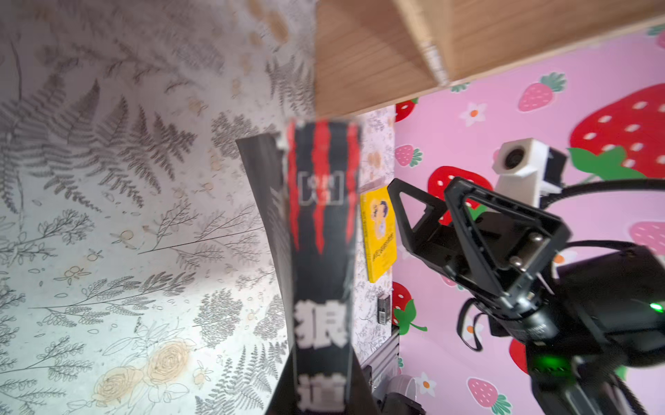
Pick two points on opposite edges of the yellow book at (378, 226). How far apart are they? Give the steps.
Real size ≈ 21.1 cm
Opposite edges: (375, 190), (384, 273)
Apparent size = √((384 − 375)² + (273 − 190)²) = 83 px
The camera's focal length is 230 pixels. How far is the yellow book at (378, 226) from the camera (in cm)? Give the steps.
Distance = focal length × real size / apparent size = 230 × 21.1 / 83 = 58.5 cm
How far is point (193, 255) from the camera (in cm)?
24.9
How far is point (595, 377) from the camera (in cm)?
18.4
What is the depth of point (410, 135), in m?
0.715
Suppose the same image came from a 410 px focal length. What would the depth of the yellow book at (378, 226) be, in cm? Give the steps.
Distance = focal length × real size / apparent size = 410 × 21.1 / 83 = 104.2 cm
